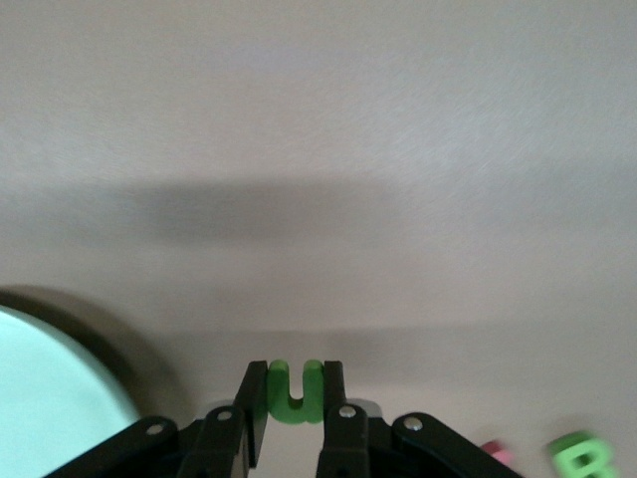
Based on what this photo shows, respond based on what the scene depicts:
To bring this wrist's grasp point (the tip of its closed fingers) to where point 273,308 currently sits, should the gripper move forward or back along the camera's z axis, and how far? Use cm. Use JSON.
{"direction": "forward", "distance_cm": 3.7}

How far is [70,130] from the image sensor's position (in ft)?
0.629

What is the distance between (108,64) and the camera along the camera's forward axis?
186 mm

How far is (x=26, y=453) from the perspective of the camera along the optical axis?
0.214 m

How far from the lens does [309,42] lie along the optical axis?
180mm

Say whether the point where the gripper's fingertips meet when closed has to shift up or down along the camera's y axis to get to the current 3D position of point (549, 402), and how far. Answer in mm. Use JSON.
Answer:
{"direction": "down", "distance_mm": 26}

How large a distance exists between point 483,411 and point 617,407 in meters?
0.069

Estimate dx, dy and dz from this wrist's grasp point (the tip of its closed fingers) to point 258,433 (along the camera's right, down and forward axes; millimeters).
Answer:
(-11, 7, -32)

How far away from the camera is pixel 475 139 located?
18.3 cm

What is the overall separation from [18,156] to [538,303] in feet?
0.903

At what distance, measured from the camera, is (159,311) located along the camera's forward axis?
8.04 inches

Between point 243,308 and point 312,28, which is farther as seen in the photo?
point 243,308

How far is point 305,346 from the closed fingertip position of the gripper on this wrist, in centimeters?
4.0

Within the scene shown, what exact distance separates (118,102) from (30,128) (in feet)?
0.160

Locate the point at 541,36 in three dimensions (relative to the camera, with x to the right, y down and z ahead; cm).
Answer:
(10.1, -9.3, 17.4)

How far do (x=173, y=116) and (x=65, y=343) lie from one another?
125mm

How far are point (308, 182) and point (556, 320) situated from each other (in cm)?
14.4

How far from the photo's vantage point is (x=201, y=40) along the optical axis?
0.182 metres

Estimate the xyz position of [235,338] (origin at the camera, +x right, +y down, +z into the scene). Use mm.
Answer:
(-45, 52, 204)

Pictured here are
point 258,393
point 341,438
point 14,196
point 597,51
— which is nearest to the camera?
point 341,438

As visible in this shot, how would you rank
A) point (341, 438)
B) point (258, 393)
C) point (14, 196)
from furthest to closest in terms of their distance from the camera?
1. point (14, 196)
2. point (258, 393)
3. point (341, 438)

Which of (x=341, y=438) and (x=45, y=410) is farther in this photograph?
(x=45, y=410)

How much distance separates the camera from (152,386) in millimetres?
212

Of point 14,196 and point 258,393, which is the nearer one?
point 258,393

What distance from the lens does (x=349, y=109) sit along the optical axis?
0.602 ft

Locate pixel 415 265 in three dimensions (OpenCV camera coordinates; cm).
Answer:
(4.8, 1.2, 19.4)

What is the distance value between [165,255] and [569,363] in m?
0.217
